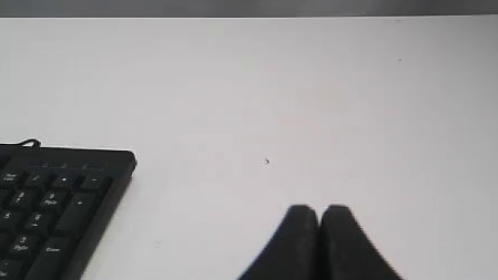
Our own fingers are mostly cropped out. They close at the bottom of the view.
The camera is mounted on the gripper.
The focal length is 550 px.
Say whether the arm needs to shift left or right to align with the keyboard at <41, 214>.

left

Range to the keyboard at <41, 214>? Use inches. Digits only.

13.6

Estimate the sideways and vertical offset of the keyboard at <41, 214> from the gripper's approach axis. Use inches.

left 6.7 and down 4.0

